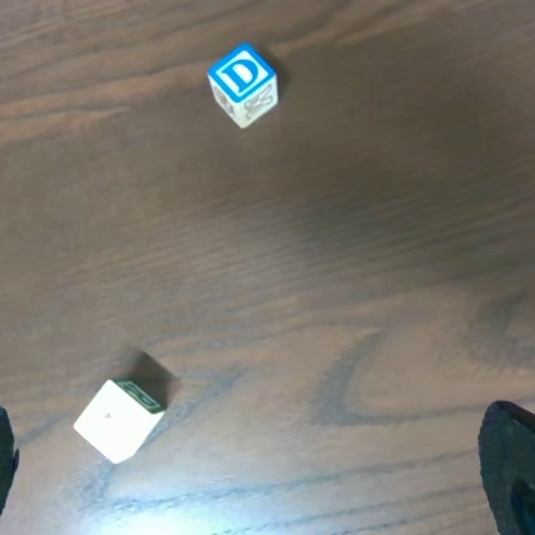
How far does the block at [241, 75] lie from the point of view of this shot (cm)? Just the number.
27.6

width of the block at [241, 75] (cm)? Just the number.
3.5

